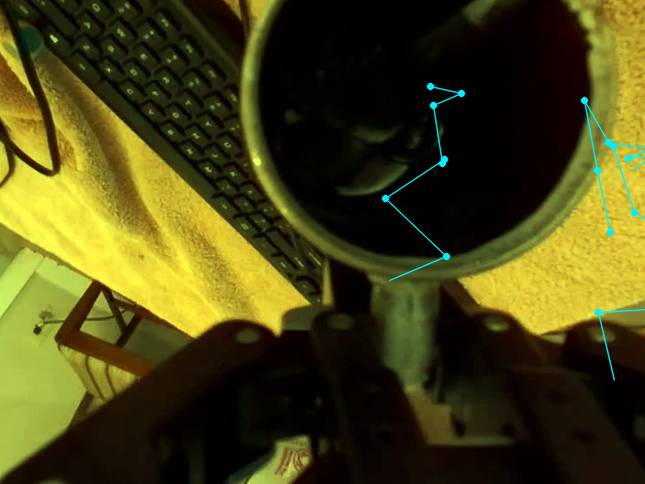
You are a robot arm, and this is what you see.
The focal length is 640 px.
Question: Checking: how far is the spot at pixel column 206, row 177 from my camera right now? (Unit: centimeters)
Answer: 45.4 centimetres.

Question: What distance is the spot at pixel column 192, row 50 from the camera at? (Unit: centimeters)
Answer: 34.9 centimetres.

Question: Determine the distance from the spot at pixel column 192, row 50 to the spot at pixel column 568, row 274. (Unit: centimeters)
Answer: 27.0 centimetres.

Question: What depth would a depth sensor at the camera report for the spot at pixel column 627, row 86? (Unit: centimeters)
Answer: 31.1 centimetres.

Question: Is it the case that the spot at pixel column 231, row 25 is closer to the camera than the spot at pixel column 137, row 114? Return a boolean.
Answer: True

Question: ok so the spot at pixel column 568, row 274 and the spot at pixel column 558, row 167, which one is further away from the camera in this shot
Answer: The spot at pixel column 568, row 274.

